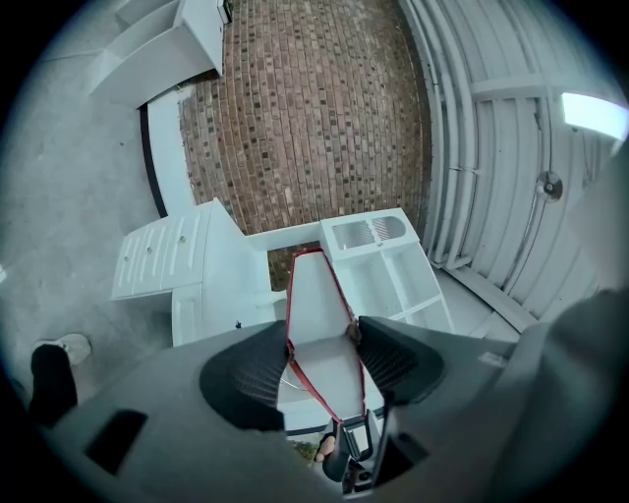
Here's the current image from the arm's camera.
The camera sees the book at pixel column 319, row 323 at a depth of 9.4 cm.
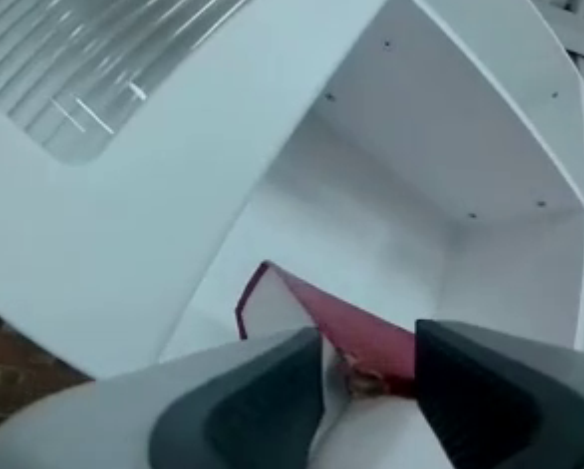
The camera sees pixel column 268, row 18 at a depth of 13.0 cm.
